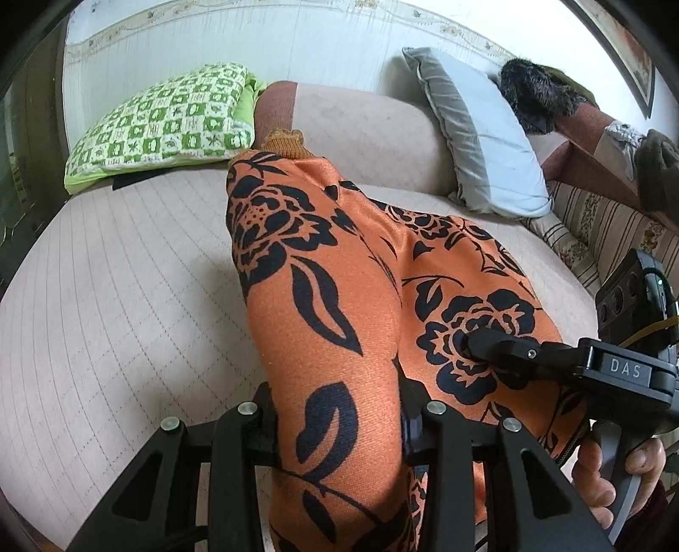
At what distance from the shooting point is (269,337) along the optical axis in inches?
3.46

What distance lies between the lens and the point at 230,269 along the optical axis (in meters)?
0.32

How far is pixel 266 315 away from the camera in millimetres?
90

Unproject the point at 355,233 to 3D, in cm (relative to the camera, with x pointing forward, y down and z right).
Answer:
(12.5, -2.7, 0.8)

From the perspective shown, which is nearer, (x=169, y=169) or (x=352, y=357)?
(x=352, y=357)

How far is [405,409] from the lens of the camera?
0.08 metres

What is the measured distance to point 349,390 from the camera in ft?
0.25

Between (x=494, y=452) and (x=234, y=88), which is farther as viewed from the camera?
(x=234, y=88)

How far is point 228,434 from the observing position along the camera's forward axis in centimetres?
6.5

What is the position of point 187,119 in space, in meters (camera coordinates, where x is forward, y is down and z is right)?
(0.382, -0.351, -0.312)

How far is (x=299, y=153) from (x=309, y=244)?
4.05 inches

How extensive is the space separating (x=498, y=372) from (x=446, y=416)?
10.1 centimetres

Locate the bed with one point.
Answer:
(106, 297)

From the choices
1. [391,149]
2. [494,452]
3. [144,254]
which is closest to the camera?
[494,452]

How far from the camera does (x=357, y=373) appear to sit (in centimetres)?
7.9

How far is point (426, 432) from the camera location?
74mm

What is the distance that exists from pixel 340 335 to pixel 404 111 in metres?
0.70

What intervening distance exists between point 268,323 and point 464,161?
63.8 centimetres
